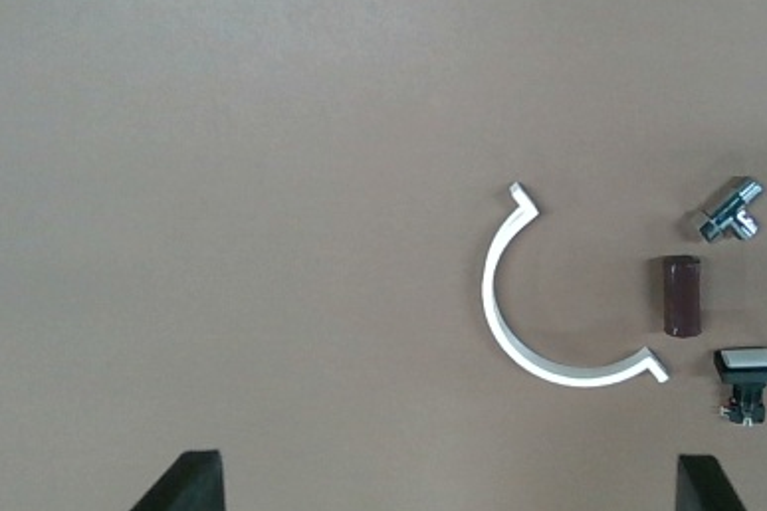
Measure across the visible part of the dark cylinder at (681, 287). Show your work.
True size: about 6.5 cm
Opposite edges: (681, 256), (681, 337)
Size in the image = 337 - 256 = 81 px
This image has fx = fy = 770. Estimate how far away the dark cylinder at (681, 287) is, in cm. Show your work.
Distance = focal length * true size / size in the image = 770 * 6.5 / 81 = 61.8 cm
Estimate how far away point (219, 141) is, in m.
0.622
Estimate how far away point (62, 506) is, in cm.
69.3
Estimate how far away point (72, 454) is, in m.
0.682
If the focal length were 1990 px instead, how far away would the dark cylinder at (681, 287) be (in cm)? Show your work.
Distance = focal length * true size / size in the image = 1990 * 6.5 / 81 = 159.7 cm
